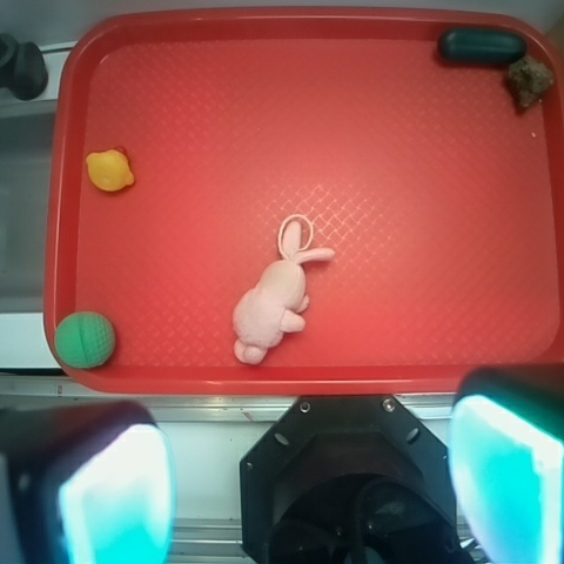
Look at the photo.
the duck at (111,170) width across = 3.3 centimetres
